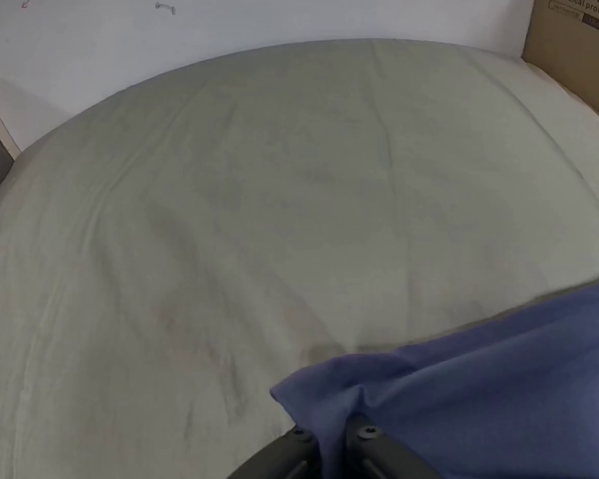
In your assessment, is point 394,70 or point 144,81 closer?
point 394,70

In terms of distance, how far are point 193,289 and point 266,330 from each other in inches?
2.25

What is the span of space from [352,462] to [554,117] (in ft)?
1.705

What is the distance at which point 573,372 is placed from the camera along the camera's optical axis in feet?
0.337

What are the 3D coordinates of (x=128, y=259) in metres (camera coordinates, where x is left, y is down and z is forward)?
(0.130, 0.010, 0.201)

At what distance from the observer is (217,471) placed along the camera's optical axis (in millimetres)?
103

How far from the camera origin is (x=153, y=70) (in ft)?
2.016

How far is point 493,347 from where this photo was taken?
0.120 meters

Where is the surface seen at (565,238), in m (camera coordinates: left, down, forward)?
(-0.203, -0.012, 0.164)

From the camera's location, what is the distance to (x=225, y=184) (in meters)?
0.238

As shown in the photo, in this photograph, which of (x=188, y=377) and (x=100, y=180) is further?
(x=100, y=180)

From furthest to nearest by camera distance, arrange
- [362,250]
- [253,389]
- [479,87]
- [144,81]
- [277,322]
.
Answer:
1. [144,81]
2. [479,87]
3. [362,250]
4. [277,322]
5. [253,389]

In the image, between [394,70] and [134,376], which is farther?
[394,70]

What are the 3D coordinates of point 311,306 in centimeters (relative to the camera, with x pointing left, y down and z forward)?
(-0.6, 3.6, 15.5)

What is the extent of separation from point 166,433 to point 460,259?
0.640 feet

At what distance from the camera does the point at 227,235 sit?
7.82 inches

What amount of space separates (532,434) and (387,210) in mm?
164

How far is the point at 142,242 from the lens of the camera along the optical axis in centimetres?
21.0

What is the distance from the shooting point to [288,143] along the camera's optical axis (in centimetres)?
26.9

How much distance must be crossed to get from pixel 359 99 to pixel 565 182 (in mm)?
246

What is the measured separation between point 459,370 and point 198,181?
0.240 m

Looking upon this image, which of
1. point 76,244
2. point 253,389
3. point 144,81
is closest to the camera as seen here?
point 253,389

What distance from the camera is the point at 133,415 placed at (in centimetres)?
12.5
